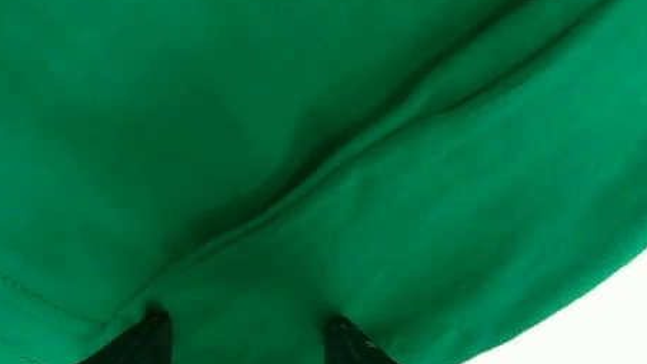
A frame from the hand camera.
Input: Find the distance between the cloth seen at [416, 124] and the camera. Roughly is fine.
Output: 12 centimeters
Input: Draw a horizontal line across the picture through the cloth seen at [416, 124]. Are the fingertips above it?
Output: No
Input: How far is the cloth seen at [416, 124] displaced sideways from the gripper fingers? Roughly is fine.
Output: Right 4 centimeters
